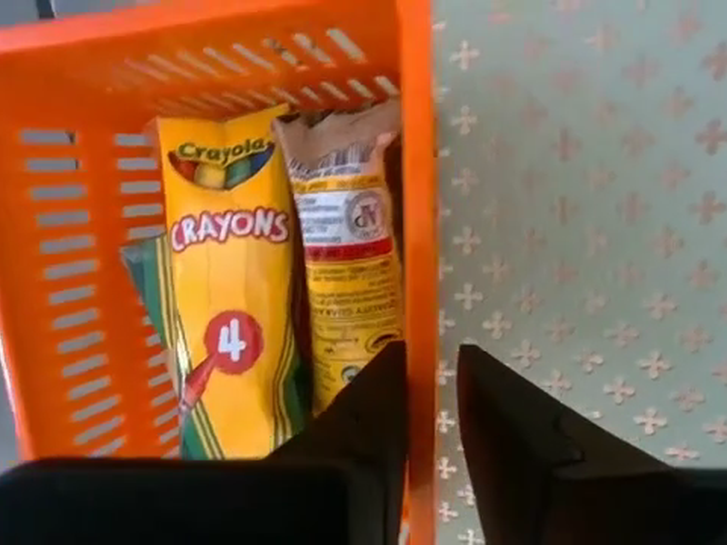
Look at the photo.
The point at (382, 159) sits 13.5 centimeters from the camera.
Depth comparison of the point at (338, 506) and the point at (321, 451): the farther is the point at (321, 451).
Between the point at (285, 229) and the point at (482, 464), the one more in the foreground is the point at (482, 464).
